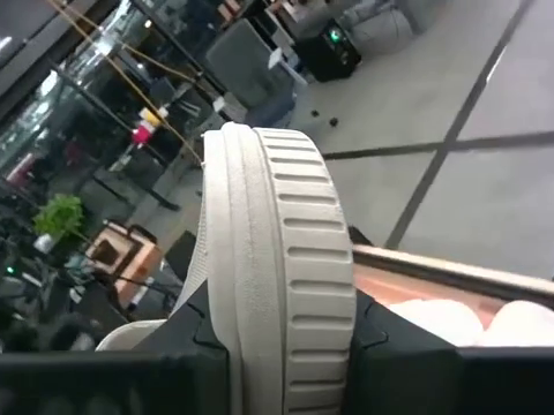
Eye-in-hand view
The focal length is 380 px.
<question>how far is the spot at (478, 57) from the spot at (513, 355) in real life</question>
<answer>About 289.2cm.</answer>
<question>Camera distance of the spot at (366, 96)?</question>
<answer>About 310.1cm.</answer>
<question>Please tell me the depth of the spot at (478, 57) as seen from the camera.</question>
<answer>About 247.0cm.</answer>
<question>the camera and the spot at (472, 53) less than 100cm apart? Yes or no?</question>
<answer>No.</answer>
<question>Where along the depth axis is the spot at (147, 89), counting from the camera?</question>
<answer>About 452.3cm.</answer>
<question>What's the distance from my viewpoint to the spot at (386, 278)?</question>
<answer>About 69.1cm.</answer>
